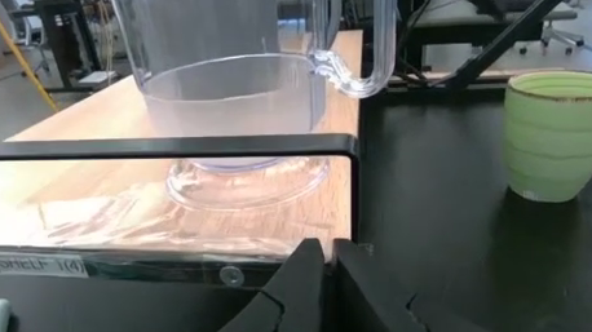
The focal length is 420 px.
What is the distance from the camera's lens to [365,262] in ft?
0.286

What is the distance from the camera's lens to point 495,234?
35.5cm

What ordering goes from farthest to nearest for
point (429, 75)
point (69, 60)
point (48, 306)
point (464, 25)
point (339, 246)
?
point (69, 60) → point (464, 25) → point (429, 75) → point (48, 306) → point (339, 246)

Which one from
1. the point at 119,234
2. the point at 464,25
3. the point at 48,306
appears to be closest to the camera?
the point at 119,234

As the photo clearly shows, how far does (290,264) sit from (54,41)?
4.442 metres

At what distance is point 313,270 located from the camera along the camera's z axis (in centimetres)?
8.3

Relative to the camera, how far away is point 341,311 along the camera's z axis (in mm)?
90

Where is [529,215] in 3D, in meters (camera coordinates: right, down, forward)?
(0.209, 0.044, 0.376)

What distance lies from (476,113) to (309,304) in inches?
23.98

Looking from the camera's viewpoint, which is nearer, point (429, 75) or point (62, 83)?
point (429, 75)

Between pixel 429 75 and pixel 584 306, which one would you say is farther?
pixel 429 75

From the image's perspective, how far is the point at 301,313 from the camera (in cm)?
6.6

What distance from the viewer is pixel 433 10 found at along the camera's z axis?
1148 millimetres

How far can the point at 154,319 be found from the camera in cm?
30.1

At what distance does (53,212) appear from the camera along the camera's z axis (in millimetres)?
148

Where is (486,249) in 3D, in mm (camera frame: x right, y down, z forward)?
(155, 68, 338)

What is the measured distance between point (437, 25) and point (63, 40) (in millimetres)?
3854

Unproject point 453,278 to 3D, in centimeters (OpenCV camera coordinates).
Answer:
(11.8, 8.5, 31.2)

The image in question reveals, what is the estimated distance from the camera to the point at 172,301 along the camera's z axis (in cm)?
31.6

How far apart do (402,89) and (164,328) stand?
1.851 feet

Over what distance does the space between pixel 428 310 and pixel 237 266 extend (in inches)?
2.53

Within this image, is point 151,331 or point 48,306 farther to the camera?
point 48,306

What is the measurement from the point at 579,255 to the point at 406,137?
10.64 inches
